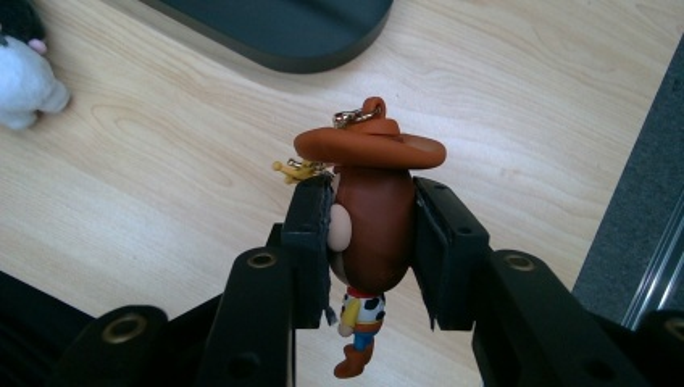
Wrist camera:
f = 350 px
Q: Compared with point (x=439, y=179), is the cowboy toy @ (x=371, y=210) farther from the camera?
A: no
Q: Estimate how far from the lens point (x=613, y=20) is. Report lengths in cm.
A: Roughly 29.2 centimetres.
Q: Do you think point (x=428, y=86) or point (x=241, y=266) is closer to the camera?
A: point (x=241, y=266)
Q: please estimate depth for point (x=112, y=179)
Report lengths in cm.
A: About 26.8 centimetres from the camera.
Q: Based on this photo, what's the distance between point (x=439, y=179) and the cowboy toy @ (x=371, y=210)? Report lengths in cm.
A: My estimate is 19.6 centimetres.
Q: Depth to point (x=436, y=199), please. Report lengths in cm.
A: It's about 9.3 centimetres away.
